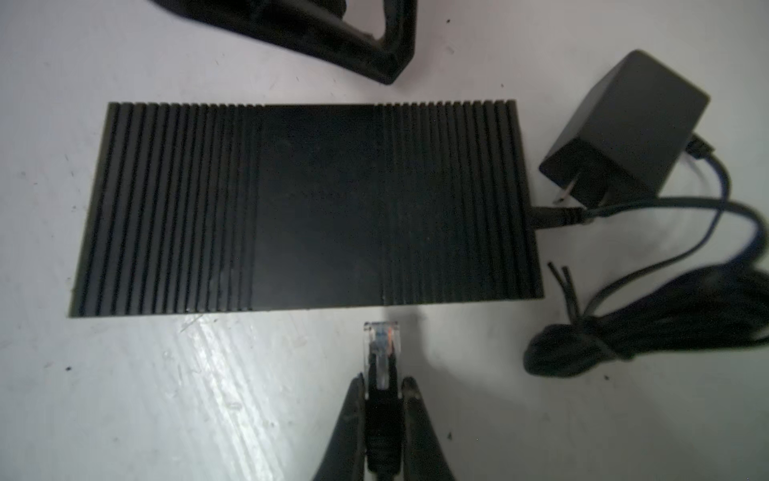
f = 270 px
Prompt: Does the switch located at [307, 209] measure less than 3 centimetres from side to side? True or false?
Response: False

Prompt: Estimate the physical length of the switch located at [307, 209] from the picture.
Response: 18 centimetres

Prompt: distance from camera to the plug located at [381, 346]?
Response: 9 centimetres

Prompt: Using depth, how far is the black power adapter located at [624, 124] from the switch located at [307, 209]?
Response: 12 centimetres

